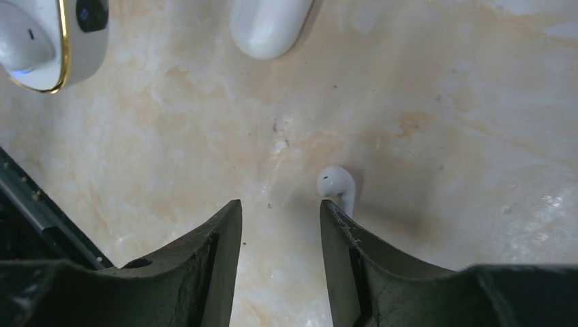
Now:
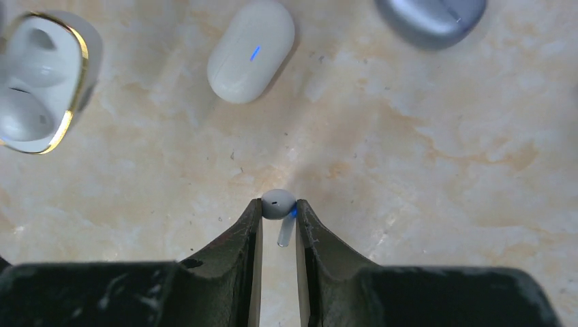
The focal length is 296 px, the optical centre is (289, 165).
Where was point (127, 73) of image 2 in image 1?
[168, 58]
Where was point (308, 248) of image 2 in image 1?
on the gripper
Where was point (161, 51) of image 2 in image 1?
[194, 25]
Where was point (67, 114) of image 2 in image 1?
moved
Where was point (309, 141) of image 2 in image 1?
[367, 89]
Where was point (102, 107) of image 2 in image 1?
[152, 98]
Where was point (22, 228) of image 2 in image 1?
[111, 226]
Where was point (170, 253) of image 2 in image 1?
hidden
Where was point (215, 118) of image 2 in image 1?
[252, 85]
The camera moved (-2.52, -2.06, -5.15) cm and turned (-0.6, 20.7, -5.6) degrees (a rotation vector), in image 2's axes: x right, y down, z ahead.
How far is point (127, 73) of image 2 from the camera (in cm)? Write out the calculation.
Same point in image 1: (168, 58)
Lens distortion: small
Corrected for the turn = (168, 58) rotated by (0.6, -20.7, 5.6) degrees = (29, 6)
Disparity in x = 29 - 127 = -98 px
Pixels from centre = 29 - 289 = -260 px
Depth = (focal length * move right - pixels from centre * move ahead) / disparity = (296 * (-2.52) - (-260) * (-5.15)) / (-98) = (-745.92 - 1339) / (-98) = -2084.92 / (-98) = 21.3 cm
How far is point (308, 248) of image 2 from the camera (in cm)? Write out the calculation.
Same point in image 1: it moves with the camera, so can't triangulate
Depth ≈ 8.7 cm
